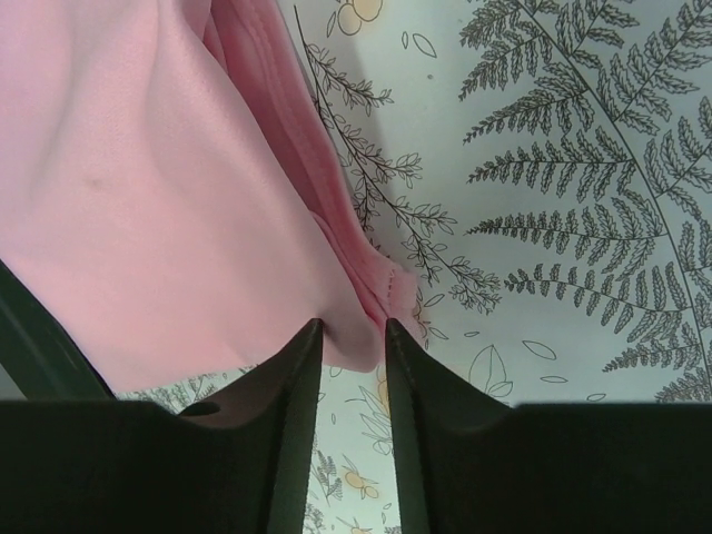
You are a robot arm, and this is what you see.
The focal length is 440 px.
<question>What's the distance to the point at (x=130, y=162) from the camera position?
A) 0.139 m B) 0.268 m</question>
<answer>A</answer>
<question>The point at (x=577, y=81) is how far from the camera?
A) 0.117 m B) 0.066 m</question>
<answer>A</answer>
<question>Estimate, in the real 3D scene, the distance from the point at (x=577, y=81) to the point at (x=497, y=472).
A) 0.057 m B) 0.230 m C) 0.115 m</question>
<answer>C</answer>
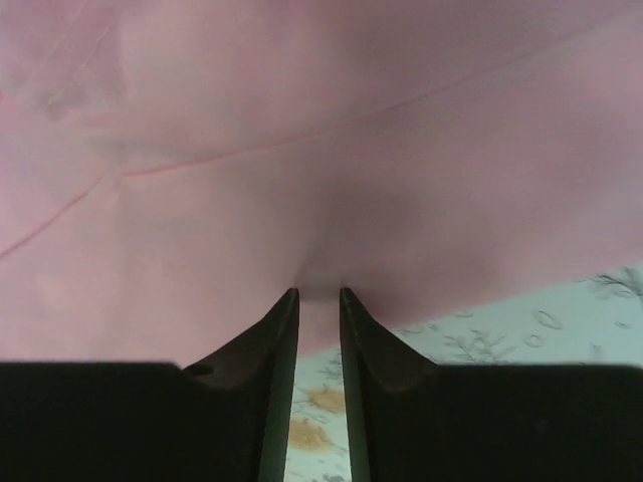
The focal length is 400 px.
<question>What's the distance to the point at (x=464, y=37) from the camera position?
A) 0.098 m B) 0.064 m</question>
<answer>A</answer>
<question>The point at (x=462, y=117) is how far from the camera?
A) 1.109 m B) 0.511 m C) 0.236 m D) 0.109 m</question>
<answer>D</answer>
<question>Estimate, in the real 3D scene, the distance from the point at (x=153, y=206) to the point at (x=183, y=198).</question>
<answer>0.014 m.</answer>
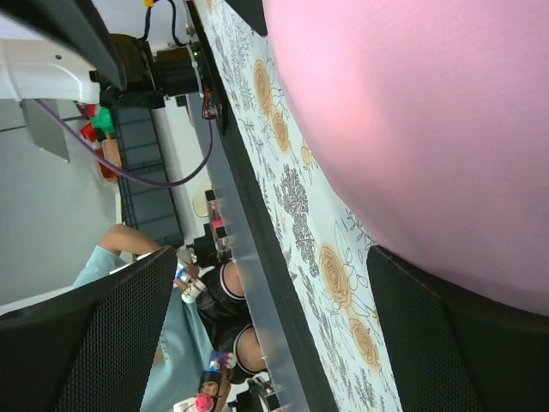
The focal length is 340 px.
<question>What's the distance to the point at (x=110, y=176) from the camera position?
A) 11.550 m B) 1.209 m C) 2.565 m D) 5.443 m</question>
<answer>C</answer>
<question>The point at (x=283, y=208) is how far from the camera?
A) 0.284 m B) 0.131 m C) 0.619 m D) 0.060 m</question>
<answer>A</answer>
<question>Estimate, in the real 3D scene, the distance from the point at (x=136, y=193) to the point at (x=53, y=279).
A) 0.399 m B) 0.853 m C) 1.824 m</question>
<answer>B</answer>
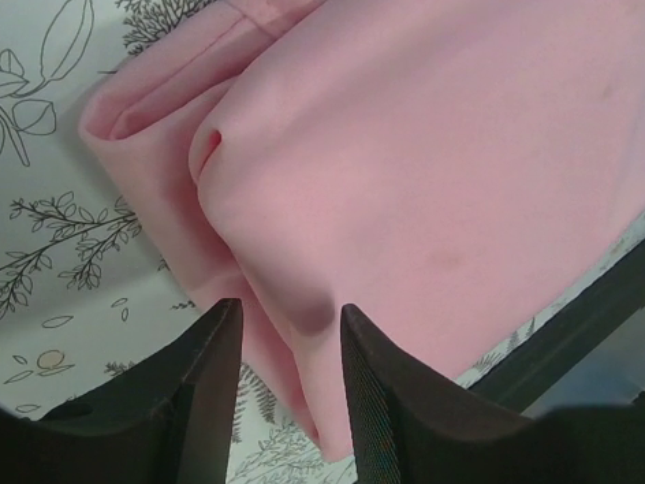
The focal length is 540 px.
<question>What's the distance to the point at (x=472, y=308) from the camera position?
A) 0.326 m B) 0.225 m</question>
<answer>B</answer>
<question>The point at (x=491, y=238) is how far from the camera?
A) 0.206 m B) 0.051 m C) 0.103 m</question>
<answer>A</answer>
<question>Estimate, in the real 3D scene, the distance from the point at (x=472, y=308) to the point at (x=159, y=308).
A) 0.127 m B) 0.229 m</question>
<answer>A</answer>
